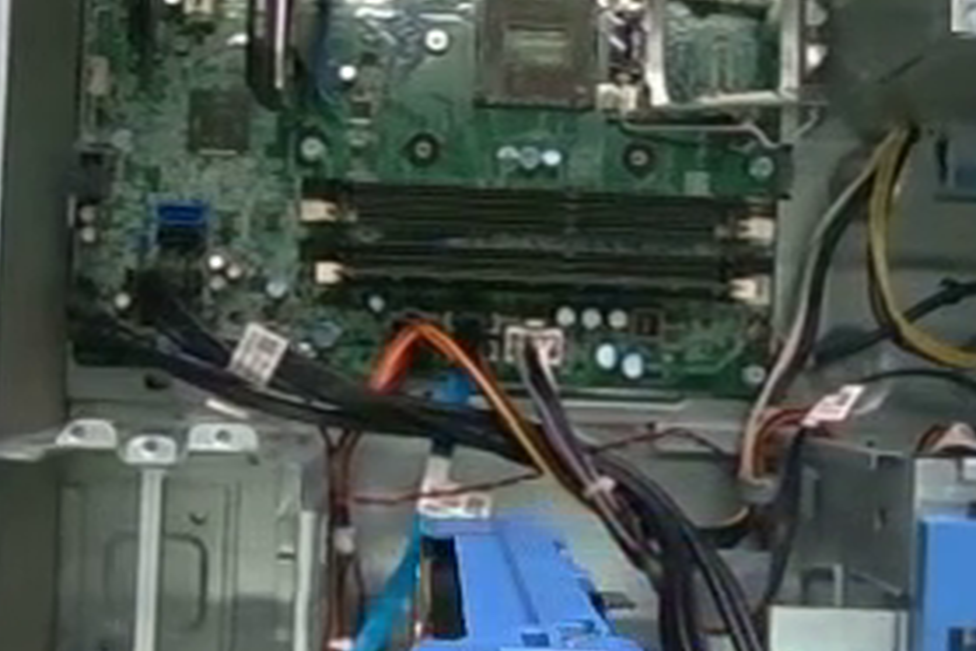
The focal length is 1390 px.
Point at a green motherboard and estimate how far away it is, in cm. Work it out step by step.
Position in the image: (442, 33)
Edges: (88, 10), (799, 68)
Size in the image = √((799 − 88)² + (68 − 10)²) = 713 px
True size ≈ 24.4 cm
Depth = focal length × true size ÷ size in the image = 1390 × 24.4 ÷ 713 = 47.6 cm
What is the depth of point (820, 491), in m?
0.398
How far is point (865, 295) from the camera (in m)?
0.488
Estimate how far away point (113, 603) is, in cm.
49.3
